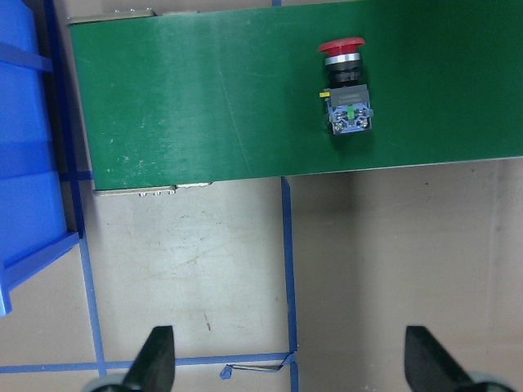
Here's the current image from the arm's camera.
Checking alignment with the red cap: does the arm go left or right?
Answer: right
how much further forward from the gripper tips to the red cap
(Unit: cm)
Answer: 18.5
